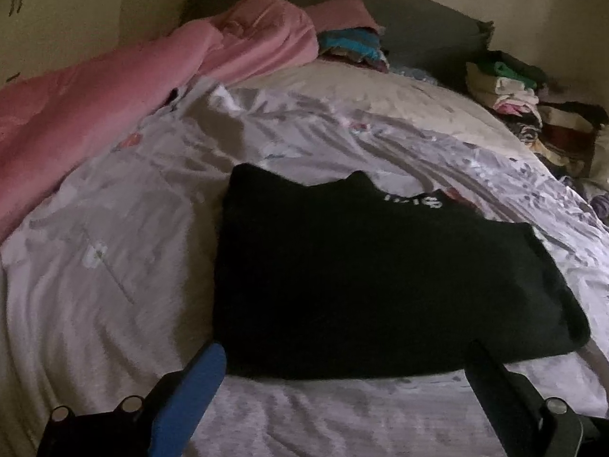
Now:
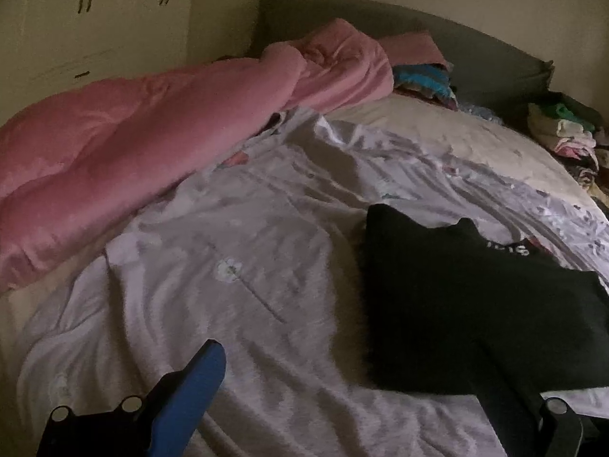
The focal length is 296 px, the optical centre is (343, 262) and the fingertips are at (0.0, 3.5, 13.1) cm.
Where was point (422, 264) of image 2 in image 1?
[289, 225]
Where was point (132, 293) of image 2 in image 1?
[15, 290]
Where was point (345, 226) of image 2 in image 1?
[210, 193]
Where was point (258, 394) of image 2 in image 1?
[101, 382]
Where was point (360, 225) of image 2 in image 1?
[226, 190]
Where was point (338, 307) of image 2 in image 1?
[190, 281]
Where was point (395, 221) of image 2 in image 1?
[260, 181]
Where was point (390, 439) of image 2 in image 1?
[226, 434]
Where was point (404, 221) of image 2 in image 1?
[271, 179]
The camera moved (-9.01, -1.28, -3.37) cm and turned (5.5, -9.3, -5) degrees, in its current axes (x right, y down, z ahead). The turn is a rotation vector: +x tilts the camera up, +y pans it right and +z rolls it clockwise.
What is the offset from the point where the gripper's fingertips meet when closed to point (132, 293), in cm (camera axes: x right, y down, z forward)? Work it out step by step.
Same point in image 1: (15, 290)
Lens distortion: too large to triangulate
Estimated depth ≈ 22.6 cm
Right of the camera ≈ -19.9 cm
Down from the camera ≈ 2.9 cm
Offset = (right, down, depth) - fingertips = (-19.9, 2.9, 22.6) - (0.0, 3.5, 13.1) = (-19.9, -0.6, 9.5) cm
Between the fingers? no
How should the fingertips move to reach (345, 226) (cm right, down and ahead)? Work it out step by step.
Same point in image 1: (210, 193)
Lens distortion: too large to triangulate
Estimated depth ≈ 35.3 cm
Right of the camera = (x - centre x) × depth / focal length = (345 - 343) × 35.3 / 296 = 0.2 cm
Down from the camera = (y - centre y) × depth / focal length = (226 - 262) × 35.3 / 296 = -4.3 cm
Offset = (right, down, depth) - fingertips = (0.2, -4.3, 35.3) - (0.0, 3.5, 13.1) = (0.2, -7.8, 22.2) cm
Between the fingers? no
